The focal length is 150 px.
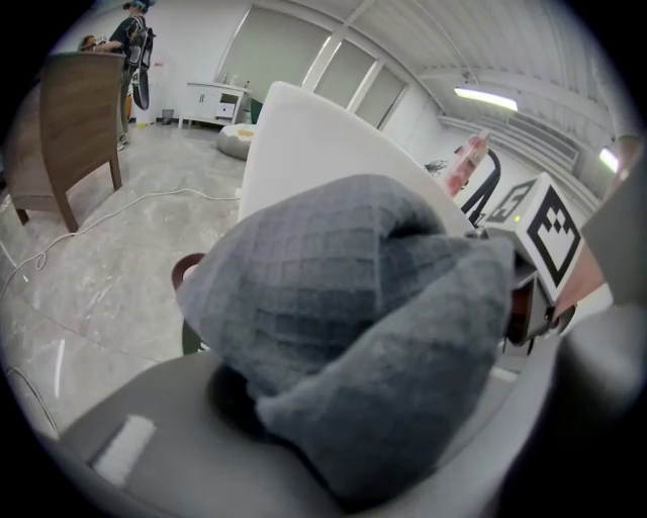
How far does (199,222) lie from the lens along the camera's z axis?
582 mm

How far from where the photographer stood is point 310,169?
0.20 m

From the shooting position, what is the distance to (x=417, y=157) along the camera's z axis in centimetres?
315.2

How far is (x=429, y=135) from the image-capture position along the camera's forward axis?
274.4 centimetres

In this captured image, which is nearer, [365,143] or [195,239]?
[365,143]

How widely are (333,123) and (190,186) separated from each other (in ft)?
3.38

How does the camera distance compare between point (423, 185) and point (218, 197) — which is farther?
point (218, 197)

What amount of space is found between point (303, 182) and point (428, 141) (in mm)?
4660

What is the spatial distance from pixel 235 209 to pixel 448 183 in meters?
0.92

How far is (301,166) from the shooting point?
19.9cm

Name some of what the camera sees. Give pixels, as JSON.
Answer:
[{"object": "cloth", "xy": [354, 325]}, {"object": "wooden cabinet", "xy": [70, 120]}]

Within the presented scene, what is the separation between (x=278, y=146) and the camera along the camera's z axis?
17.1 cm

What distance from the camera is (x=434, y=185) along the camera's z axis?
0.852 ft

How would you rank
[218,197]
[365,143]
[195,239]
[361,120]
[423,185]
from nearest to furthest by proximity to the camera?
[361,120] < [365,143] < [423,185] < [195,239] < [218,197]

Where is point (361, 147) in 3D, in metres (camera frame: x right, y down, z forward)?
(0.051, -0.162, 0.191)

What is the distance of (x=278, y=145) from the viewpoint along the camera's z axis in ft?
0.56

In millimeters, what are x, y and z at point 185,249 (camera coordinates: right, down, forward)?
(-548, -35, 469)

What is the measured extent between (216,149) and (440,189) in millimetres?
2018
